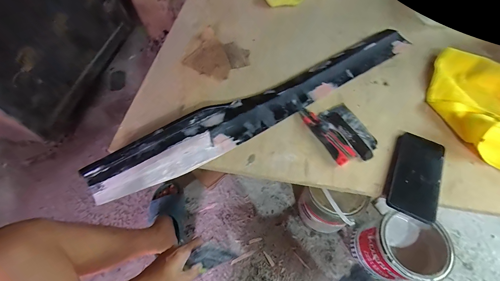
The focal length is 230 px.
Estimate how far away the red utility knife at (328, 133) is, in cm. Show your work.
Edge pixels: (303, 108), (347, 162)
Actual size parallel to the image plane ≈ 13.9 cm
Size in pixels = √((347 − 303)² + (162 − 108)²) = 70 px
Distance from the camera = focal length × actual size / size in pixels = 230 × 13.9 / 70 = 45.7 cm
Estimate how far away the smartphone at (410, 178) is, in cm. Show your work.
Edge pixels: (425, 138), (407, 215)
Actual size parallel to the image plane ≈ 14.5 cm
Size in pixels = √((425 − 407)² + (215 − 138)²) = 79 px
Distance from the camera = focal length × actual size / size in pixels = 230 × 14.5 / 79 = 42.2 cm
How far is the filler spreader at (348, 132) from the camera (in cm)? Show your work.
Edge pixels: (324, 110), (372, 157)
Actual size parallel to the image plane ≈ 13.7 cm
Size in pixels = √((372 − 324)² + (157 − 110)²) = 67 px
Distance from the camera = focal length × actual size / size in pixels = 230 × 13.7 / 67 = 47.0 cm
